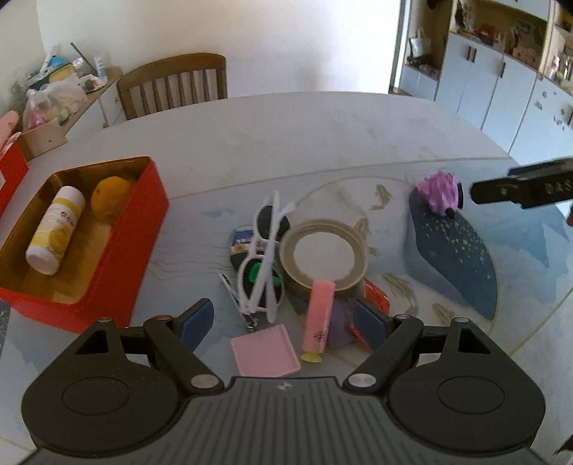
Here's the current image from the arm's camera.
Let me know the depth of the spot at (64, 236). 226 millimetres
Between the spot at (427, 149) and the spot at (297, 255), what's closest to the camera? the spot at (297, 255)
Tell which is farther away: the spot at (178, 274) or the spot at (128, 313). the spot at (178, 274)
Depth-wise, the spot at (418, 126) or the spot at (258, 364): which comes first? the spot at (258, 364)
